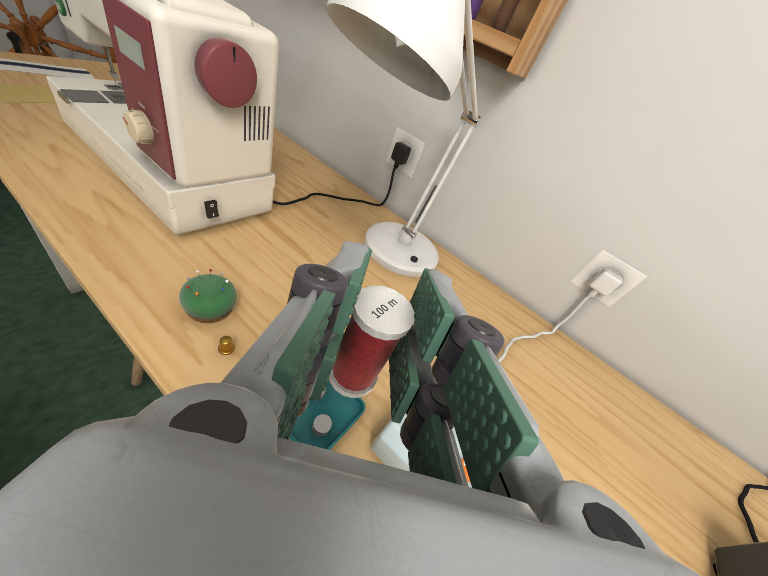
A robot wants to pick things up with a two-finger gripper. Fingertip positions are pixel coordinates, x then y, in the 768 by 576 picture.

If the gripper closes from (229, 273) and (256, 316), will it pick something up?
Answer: No

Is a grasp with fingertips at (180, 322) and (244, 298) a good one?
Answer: Yes

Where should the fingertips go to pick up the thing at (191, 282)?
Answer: [[170, 306], [244, 298]]

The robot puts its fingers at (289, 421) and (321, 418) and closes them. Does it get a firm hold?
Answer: No

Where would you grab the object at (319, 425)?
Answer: [[305, 419], [337, 434]]

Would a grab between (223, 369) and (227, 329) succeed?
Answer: Yes

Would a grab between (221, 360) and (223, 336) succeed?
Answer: Yes

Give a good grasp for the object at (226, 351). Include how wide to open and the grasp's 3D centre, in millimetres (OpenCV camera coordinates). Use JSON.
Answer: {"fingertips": [[198, 359], [251, 337]], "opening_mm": 63, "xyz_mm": [-197, 75, 371]}

